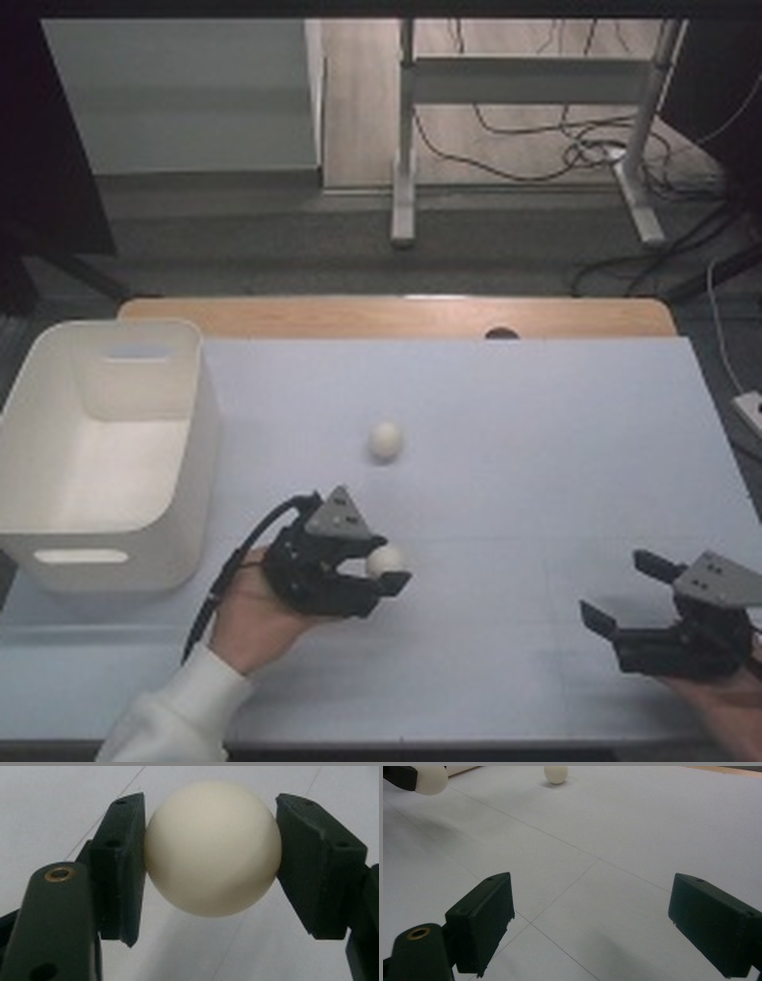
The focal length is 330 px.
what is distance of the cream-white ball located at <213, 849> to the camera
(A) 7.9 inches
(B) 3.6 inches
B

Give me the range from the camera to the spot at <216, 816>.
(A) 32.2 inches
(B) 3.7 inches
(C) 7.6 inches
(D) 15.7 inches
B

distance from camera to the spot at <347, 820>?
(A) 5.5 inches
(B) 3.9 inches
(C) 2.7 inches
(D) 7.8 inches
D

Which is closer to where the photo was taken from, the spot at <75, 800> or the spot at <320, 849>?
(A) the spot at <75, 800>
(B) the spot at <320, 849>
B

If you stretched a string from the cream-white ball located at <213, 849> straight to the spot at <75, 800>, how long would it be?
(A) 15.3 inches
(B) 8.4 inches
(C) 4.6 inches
C

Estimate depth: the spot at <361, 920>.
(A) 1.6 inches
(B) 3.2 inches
B

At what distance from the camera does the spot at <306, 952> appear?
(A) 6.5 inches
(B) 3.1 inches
A

